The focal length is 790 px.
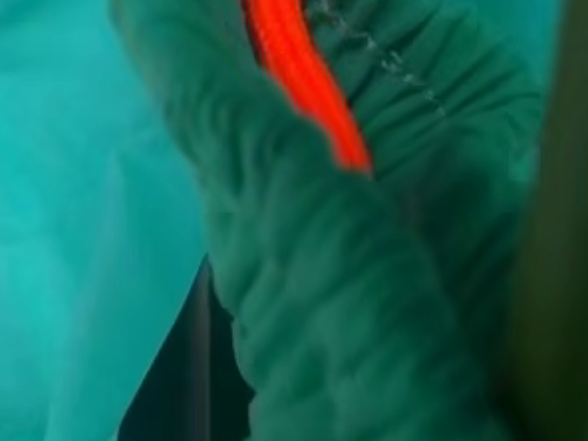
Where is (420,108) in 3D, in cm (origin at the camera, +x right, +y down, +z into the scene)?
(1.3, -1.2, 8.5)

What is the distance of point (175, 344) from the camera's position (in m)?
0.07

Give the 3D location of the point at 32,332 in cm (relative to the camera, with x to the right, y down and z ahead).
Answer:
(-6.3, 2.7, 18.6)

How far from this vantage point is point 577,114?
6.6cm

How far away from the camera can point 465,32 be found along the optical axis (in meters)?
0.09

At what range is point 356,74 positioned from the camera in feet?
0.27

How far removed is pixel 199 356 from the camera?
0.222 ft

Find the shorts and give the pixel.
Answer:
[380,358]

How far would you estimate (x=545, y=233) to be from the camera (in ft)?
0.23

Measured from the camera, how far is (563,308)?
7.0cm

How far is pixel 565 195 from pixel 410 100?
0.89 inches

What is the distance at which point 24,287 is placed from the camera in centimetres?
18.7
